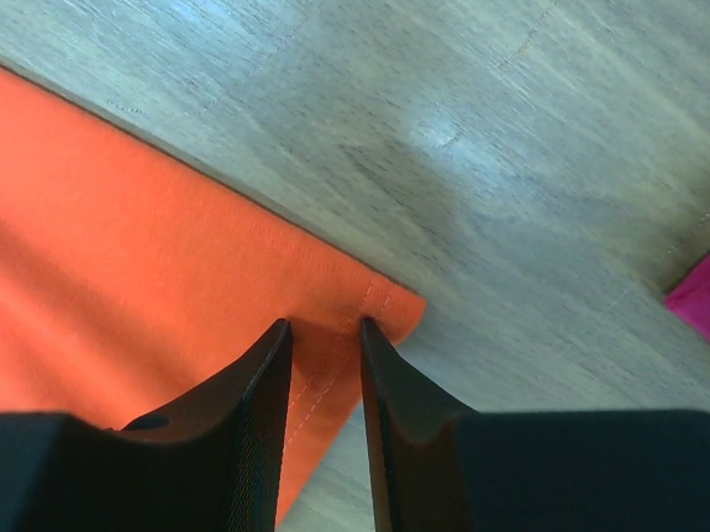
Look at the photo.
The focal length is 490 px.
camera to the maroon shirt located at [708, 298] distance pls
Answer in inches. 5.3 inches
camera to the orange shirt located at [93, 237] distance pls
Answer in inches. 5.7 inches
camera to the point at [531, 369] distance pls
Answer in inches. 6.2 inches
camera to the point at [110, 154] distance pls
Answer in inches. 5.4 inches
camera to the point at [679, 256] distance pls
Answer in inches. 5.7 inches
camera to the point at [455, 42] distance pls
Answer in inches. 5.0 inches
